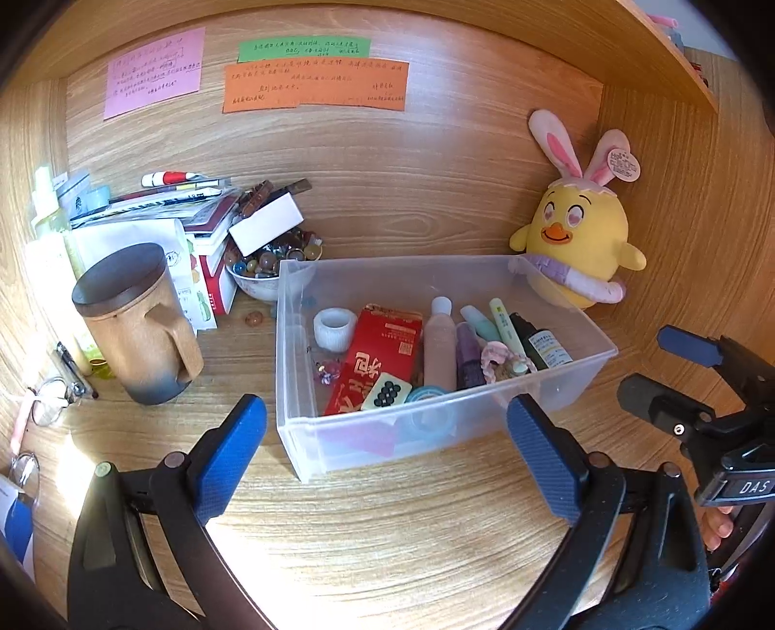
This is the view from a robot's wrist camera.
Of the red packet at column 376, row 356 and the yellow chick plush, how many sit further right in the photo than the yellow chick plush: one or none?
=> none
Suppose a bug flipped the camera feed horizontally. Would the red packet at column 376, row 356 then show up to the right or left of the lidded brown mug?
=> left
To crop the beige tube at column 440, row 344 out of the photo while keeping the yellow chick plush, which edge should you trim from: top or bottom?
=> bottom
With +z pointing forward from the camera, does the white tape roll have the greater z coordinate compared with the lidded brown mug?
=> yes
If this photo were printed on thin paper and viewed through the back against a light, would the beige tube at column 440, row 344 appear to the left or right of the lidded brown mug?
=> left
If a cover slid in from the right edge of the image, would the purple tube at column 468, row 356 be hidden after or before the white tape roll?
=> before
